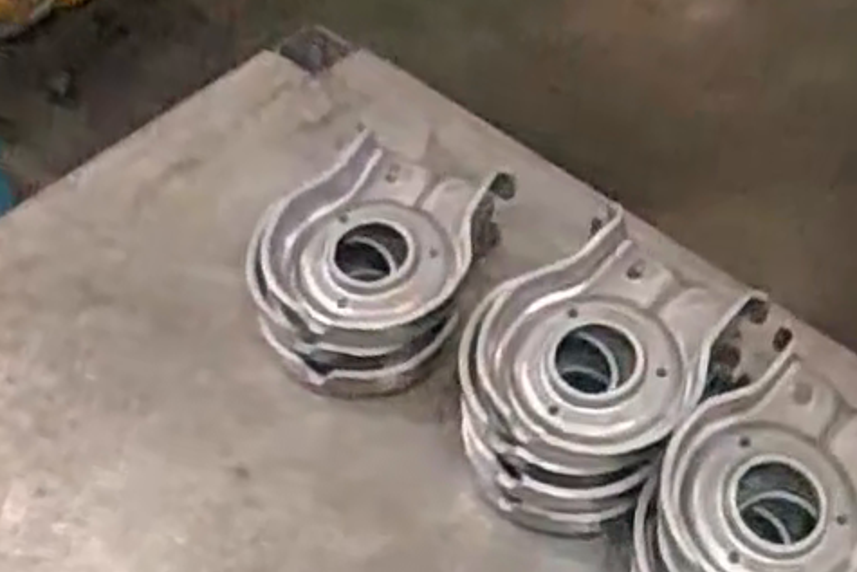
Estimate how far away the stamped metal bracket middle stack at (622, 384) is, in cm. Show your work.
Opposite edges: (660, 259), (489, 503)
Real size ≈ 14.5 cm
Apparent size = sqrt((660 - 489)^2 + (503 - 259)^2) = 298 px
Focal length ≈ 1240 px
Depth = focal length * real size / apparent size = 1240 * 14.5 / 298 = 60.3 cm
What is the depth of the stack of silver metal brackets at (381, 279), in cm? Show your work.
Opposite edges: (411, 159), (304, 385)
Real size ≈ 13.2 cm
Apparent size = sqrt((411 - 304)^2 + (385 - 159)^2) = 250 px
Depth = focal length * real size / apparent size = 1240 * 13.2 / 250 = 65.5 cm
